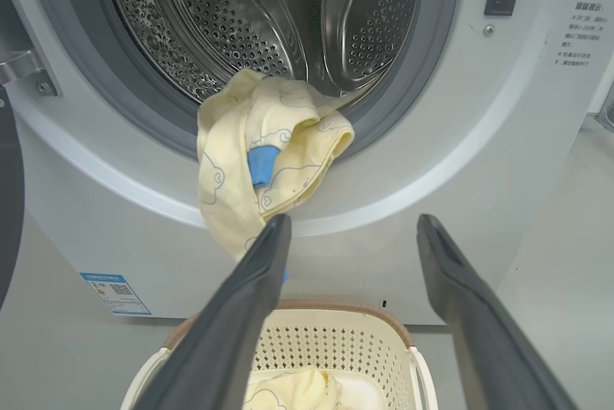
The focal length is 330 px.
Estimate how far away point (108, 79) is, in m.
0.288
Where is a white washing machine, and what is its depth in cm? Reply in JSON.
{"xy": [528, 142], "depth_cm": 30.0}
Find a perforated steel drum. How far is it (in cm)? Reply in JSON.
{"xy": [227, 9], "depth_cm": 57.2}
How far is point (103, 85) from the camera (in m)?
0.289
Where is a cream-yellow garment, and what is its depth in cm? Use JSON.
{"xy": [260, 156], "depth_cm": 29.4}
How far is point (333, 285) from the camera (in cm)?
43.8
